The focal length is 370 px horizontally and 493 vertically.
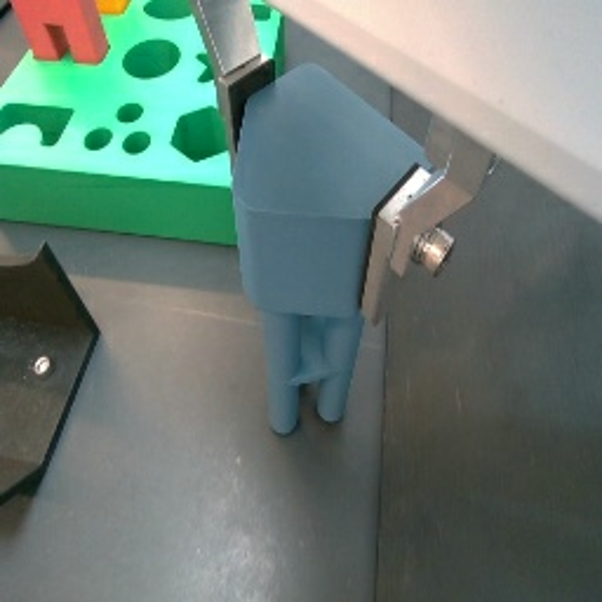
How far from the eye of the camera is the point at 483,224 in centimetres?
23.3

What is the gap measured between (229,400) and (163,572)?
83mm

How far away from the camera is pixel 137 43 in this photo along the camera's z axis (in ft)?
1.137

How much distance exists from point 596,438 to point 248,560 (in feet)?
0.571

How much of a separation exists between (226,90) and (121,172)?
0.549 ft

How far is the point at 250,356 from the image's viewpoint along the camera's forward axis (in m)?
0.262

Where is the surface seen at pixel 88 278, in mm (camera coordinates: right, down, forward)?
(-163, -13, 289)

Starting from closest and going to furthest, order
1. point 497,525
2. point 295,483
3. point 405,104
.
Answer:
point 497,525
point 295,483
point 405,104

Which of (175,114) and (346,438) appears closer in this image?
(346,438)

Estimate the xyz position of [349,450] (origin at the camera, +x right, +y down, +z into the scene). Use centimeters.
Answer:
(3.5, 7.2, 23.4)

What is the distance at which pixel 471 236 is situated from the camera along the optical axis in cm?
23.6

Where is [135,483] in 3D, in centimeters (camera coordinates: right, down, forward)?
(-9.7, 8.4, 22.3)

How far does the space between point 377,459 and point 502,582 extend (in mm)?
87

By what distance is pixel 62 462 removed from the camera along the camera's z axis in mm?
228

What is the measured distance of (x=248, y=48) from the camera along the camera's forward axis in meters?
0.139

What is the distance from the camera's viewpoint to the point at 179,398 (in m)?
0.247

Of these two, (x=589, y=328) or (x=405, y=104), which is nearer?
(x=589, y=328)

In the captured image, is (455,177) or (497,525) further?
(497,525)

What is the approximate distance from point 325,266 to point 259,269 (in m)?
0.024

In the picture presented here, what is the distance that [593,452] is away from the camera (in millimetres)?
147

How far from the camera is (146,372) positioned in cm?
25.5

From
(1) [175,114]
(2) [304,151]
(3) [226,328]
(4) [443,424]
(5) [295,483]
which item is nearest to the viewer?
(2) [304,151]

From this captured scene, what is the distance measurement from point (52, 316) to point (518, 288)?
0.294 m
